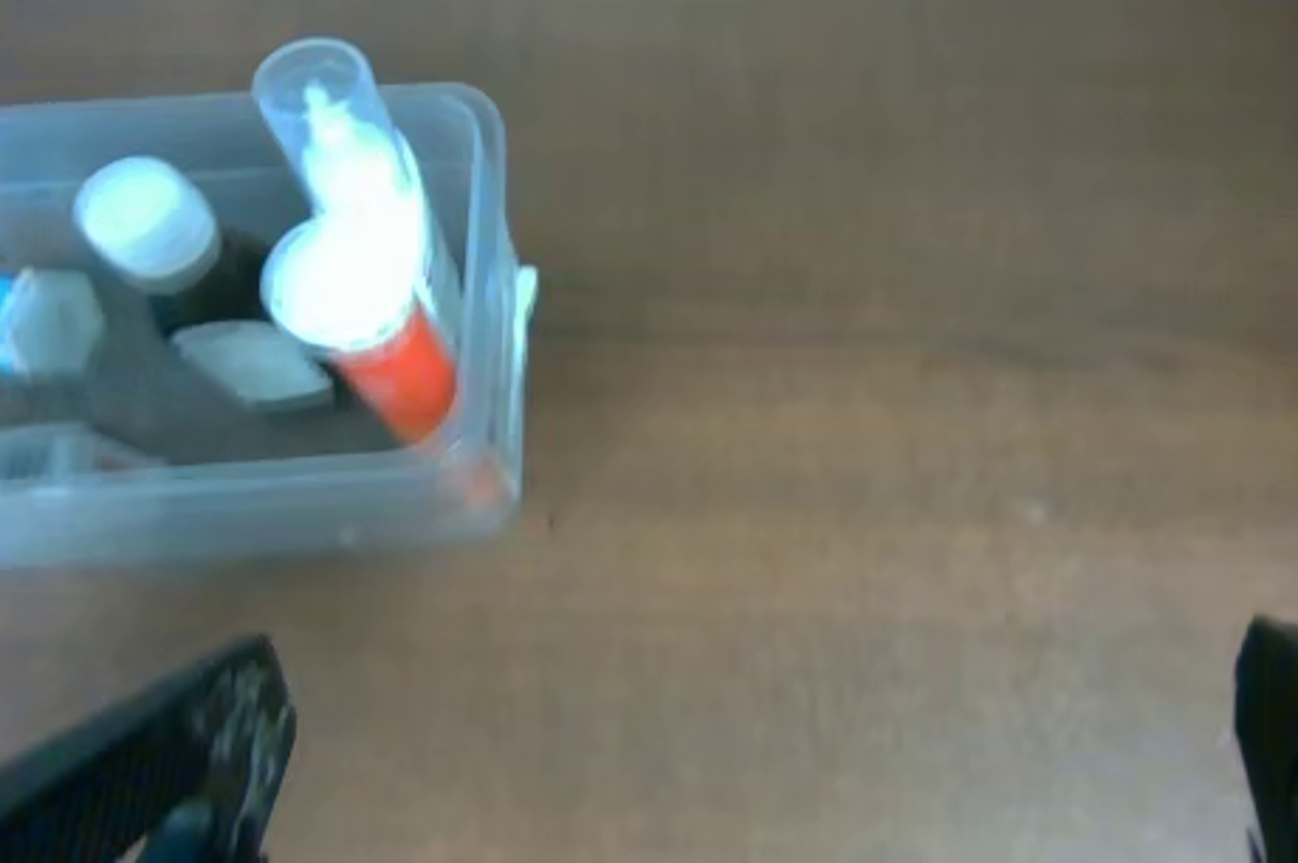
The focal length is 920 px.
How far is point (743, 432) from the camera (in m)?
0.348
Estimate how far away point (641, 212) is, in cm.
39.4
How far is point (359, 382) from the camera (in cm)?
23.6
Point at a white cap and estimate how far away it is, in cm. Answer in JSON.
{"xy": [148, 224], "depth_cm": 25.4}
